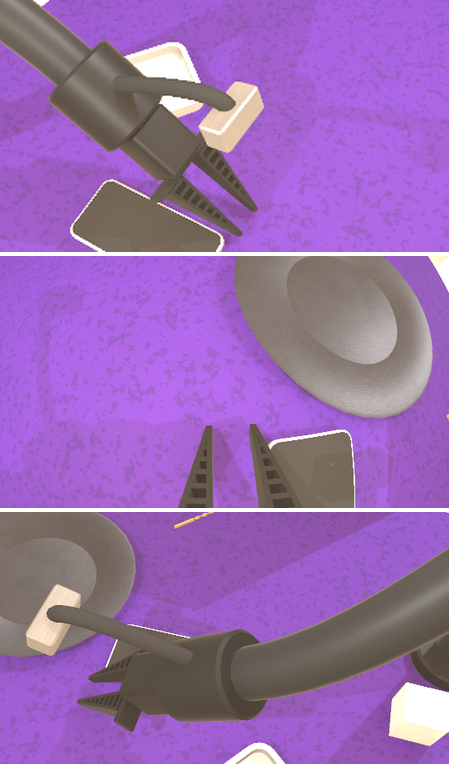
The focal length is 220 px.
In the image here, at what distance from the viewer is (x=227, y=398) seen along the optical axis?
0.520 ft

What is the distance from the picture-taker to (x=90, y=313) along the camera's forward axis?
0.580 ft

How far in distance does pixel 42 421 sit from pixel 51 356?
6.4 centimetres

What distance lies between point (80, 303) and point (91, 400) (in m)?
0.111

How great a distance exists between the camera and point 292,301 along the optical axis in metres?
0.180

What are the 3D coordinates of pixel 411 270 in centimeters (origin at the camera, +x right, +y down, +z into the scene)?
(31.0, -18.4, 22.3)

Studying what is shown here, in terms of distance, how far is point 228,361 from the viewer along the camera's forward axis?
0.166 meters

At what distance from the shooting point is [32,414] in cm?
14.7

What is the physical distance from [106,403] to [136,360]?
0.141 feet

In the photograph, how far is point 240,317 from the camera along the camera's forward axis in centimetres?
17.8

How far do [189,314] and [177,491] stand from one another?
14.3 centimetres

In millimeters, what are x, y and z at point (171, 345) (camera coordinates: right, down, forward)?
(-43, -30, 169)

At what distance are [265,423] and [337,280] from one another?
172 millimetres

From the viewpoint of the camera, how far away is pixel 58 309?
17.9 cm

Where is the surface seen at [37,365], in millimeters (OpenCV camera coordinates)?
(-192, -17, 161)

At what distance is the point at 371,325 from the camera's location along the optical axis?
178mm

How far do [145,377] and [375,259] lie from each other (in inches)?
11.97

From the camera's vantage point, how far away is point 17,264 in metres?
0.209
